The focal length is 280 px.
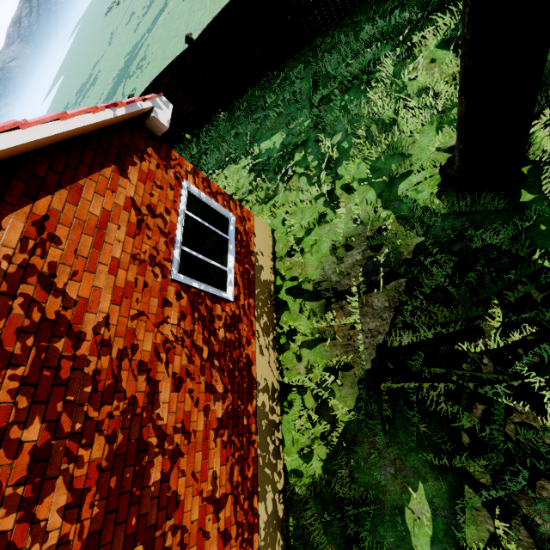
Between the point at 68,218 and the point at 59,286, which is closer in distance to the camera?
the point at 59,286

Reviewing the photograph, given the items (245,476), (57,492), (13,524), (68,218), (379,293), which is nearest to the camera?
(13,524)

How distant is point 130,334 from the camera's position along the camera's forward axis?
3480 millimetres

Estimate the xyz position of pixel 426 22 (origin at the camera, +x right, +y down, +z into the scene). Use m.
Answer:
(3.62, -6.03, 6.57)

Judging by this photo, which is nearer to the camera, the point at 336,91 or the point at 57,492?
the point at 57,492

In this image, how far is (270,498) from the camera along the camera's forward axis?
471cm

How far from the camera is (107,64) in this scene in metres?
32.8

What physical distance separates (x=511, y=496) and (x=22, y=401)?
18.4ft

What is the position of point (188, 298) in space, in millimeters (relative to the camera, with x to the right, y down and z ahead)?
(-1389, 380, 4422)

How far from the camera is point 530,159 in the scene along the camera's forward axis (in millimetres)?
4582

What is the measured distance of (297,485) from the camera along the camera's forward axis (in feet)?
16.2

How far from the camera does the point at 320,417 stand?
5.10 metres

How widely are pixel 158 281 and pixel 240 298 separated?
183cm

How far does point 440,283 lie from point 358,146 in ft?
12.5

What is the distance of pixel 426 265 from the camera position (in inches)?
194

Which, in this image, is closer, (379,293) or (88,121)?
(88,121)

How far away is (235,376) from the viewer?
4.82 meters

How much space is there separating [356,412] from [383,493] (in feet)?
3.76

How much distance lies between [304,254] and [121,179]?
400cm

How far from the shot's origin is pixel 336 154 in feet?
22.5

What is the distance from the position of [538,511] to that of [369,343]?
2732 mm

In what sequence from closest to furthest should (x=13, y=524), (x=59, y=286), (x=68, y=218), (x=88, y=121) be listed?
(x=13, y=524) → (x=59, y=286) → (x=68, y=218) → (x=88, y=121)

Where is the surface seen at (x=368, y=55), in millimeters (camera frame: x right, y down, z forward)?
(2477, -5832, 7305)
